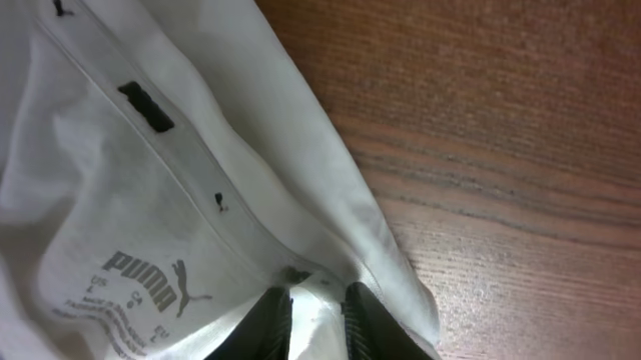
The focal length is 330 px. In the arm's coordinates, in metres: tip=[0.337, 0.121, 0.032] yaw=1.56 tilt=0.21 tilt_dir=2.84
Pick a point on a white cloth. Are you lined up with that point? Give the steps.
White cloth: at (141, 269)
Spot straight below the gripper: (313, 256)
Offset right in the picture ≈ -0.062 m
Offset up in the picture ≈ -0.004 m
Picture right, in the arm's axes = (cos(yaw), sin(yaw)) = (cos(1.56), sin(1.56)) = (0.011, 1.000)
Picture up, in the arm's axes = (-sin(yaw), cos(yaw)) = (-1.000, 0.011)
Move = offset right · picture right + offset up · picture up = -0.062 · (0.011, 1.000) + (-0.004) · (-1.000, 0.011) = (0.003, -0.062) m
Target = tip + move = (0.337, 0.121) + (0.003, -0.062) = (0.340, 0.059) m
Distance to move = √(0.003² + (-0.062)²) = 0.062 m
Lined up (within 0.02 m)? 0.062 ≥ 0.02, so no
